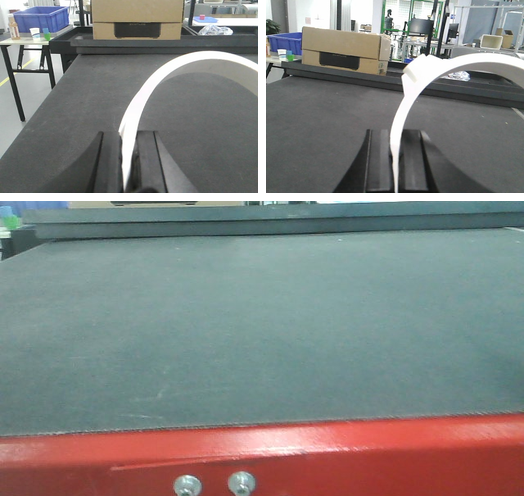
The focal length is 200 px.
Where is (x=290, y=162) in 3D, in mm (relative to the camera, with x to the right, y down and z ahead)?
(-267, 189, 516)

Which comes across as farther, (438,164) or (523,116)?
(523,116)

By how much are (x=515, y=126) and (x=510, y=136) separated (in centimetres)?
10.3

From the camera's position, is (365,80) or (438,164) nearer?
(438,164)

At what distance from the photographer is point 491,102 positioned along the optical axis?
1.031 metres

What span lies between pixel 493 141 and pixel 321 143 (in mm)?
570

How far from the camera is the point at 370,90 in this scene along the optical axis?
1.091 meters

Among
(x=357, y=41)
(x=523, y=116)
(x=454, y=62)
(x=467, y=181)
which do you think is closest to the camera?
(x=467, y=181)

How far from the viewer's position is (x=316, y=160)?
533 mm

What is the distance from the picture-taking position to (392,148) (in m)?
0.092

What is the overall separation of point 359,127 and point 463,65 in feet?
2.101

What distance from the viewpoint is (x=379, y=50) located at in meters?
1.113

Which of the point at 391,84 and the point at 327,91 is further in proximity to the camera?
the point at 391,84

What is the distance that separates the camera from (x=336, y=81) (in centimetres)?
117.7

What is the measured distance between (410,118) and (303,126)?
39.8cm

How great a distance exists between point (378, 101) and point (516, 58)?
0.864m

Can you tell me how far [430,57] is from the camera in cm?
13.3

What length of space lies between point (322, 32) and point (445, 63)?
45.42 inches

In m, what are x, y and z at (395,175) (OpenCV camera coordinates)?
(0.001, 0.036, 0.083)

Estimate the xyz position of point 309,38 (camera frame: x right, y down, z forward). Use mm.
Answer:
(-490, -292, 1160)

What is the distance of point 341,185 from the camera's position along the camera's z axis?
7.2cm

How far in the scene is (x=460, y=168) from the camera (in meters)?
0.549

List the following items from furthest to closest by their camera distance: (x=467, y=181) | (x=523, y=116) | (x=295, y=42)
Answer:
(x=295, y=42) → (x=523, y=116) → (x=467, y=181)
